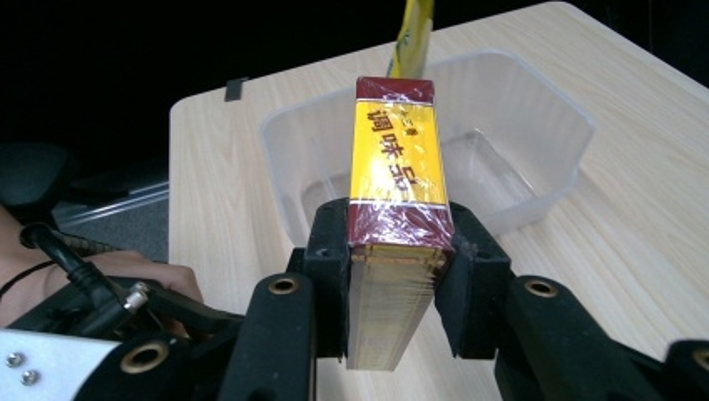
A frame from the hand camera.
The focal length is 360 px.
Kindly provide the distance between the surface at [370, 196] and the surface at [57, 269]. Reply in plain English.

In the real scene, the surface at [370, 196] and the surface at [57, 269] are separated by 202 millimetres, point to point.

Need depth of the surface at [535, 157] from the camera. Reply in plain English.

The estimated depth of the surface at [535, 157] from the camera is 334 millimetres.

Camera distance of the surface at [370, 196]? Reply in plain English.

Looking through the camera, the surface at [370, 196] is about 84 millimetres away.

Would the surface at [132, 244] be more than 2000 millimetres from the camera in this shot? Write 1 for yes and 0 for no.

0

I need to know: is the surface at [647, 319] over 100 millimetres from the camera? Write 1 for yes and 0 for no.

1

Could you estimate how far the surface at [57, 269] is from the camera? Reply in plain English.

The range from the camera to the surface at [57, 269] is 195 millimetres.

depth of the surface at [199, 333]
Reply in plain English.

Looking through the camera, the surface at [199, 333] is about 180 millimetres away.

